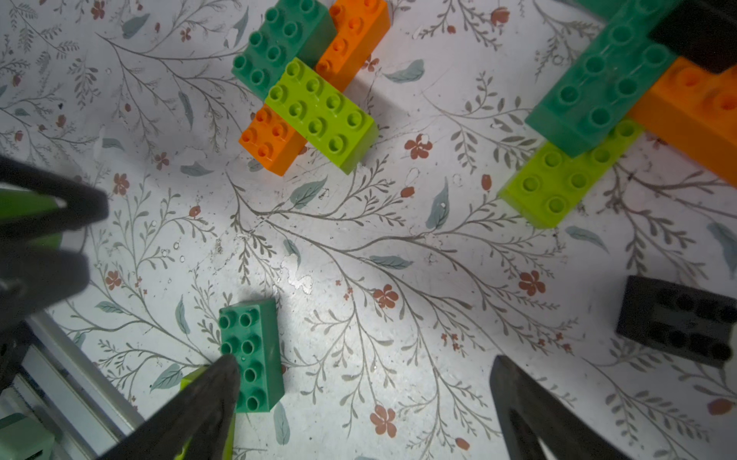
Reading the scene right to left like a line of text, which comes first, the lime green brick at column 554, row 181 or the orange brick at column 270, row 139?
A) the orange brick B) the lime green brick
B
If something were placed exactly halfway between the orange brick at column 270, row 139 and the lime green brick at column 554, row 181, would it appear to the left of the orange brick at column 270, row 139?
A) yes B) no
B
